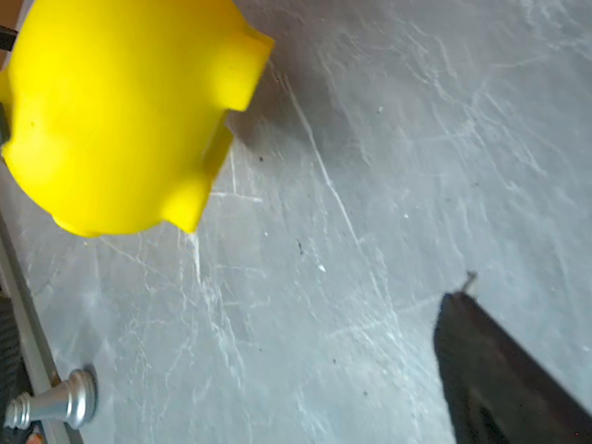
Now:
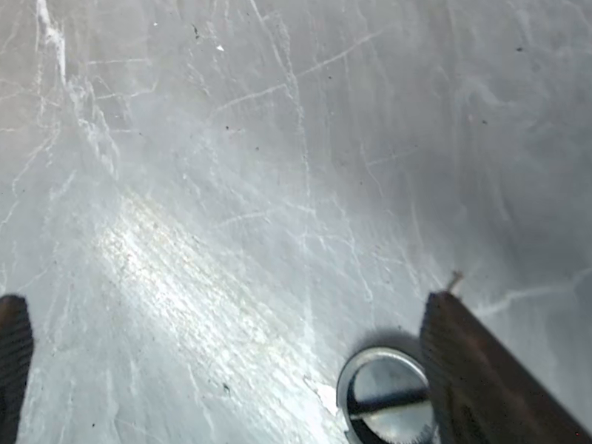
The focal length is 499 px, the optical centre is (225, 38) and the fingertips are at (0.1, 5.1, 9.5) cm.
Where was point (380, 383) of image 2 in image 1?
out of view
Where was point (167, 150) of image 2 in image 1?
[284, 374]
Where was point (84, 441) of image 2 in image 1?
out of view
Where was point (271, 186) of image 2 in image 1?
[381, 442]
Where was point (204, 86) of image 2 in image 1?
[311, 308]
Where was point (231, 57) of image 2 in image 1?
[333, 279]
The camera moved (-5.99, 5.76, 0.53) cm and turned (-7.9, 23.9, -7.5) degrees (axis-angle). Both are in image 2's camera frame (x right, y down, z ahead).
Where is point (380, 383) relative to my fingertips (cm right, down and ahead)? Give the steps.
In image 1: out of view, so can't triangulate
Depth by eye: about 17.2 cm
Right of the camera: about 5.3 cm
Down from the camera: about 11.1 cm
Offset = (right, down, depth) - fingertips = (5.3, 11.1, 17.2) - (0.1, 5.1, 9.5) = (5.2, 6.0, 7.7) cm
If I closed now, would that point be between the fingertips? no
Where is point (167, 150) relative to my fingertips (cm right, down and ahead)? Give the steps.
In image 1: (284, 374)
Lens distortion: small, but non-square pixels can throw off triangulation
Depth by eye: about 22.2 cm
Right of the camera: about -2.6 cm
Down from the camera: about 4.6 cm
Offset = (right, down, depth) - fingertips = (-2.6, 4.6, 22.2) - (0.1, 5.1, 9.5) = (-2.7, -0.5, 12.7) cm
If I closed now, would that point be between the fingertips? no
